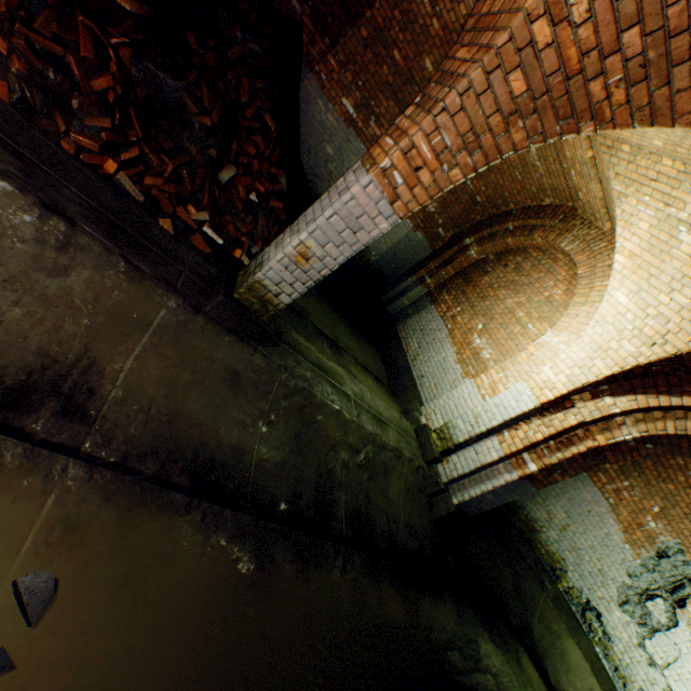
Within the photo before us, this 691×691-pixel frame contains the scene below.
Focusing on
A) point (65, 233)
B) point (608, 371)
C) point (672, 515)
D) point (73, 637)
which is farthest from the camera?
point (672, 515)

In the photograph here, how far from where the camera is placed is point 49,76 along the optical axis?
286 centimetres

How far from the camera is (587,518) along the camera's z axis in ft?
21.3

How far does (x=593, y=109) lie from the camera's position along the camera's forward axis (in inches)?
87.9

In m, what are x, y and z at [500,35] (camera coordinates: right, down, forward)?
(0.92, -1.85, 2.06)

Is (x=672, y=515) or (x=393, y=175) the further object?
(x=672, y=515)

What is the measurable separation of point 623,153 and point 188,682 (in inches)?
256

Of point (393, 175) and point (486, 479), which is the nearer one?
point (393, 175)

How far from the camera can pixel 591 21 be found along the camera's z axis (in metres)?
1.91

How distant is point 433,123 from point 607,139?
361 cm

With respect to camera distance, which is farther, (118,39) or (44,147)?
(118,39)

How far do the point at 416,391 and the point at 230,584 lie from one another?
513 centimetres

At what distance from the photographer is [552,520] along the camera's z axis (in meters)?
6.66

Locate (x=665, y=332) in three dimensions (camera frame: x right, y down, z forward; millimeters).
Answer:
(3686, -155, 3979)

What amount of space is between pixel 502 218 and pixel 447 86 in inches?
237

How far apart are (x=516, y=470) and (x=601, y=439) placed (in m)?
1.12

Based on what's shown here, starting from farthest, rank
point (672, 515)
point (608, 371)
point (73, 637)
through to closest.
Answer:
point (672, 515) → point (608, 371) → point (73, 637)

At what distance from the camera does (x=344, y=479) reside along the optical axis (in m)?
3.95

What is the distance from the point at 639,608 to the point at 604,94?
8.57 meters

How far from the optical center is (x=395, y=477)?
15.6ft

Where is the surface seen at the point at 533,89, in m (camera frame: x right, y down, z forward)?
(1.20, -1.64, 2.21)

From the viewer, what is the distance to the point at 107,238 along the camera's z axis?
264cm

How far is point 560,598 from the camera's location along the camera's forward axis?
6820 millimetres
